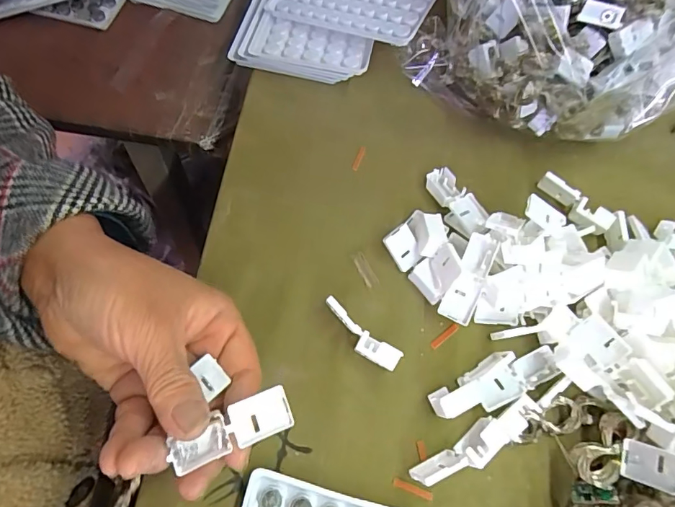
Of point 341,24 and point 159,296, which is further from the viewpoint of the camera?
point 341,24

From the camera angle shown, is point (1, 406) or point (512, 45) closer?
point (1, 406)

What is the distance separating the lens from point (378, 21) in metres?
0.341

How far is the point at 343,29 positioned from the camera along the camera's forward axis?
13.69 inches

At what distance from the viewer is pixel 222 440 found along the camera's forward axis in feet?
0.703

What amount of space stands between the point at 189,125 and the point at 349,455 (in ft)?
0.944

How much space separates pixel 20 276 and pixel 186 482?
0.140m

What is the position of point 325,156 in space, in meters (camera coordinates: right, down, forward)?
(-0.009, -0.073, 0.342)

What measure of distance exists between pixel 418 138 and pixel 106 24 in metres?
0.316

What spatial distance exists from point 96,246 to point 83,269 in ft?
0.053

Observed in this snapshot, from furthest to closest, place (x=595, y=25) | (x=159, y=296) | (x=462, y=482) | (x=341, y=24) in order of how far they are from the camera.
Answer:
(x=341, y=24) → (x=595, y=25) → (x=462, y=482) → (x=159, y=296)

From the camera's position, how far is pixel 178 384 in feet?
0.693

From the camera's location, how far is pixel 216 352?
0.241 meters

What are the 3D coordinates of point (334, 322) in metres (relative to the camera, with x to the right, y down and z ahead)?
(-0.002, 0.042, 0.290)

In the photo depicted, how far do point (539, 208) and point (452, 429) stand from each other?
144mm

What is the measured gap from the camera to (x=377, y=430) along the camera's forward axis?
270 millimetres

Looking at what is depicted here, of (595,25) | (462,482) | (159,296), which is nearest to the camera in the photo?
(159,296)

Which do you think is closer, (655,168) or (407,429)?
(407,429)

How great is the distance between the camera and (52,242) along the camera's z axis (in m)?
0.232

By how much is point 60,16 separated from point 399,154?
35.2 cm

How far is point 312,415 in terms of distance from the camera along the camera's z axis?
10.57 inches

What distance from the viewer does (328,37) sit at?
0.356m

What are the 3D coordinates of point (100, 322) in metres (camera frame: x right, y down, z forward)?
(-0.110, 0.031, 0.215)
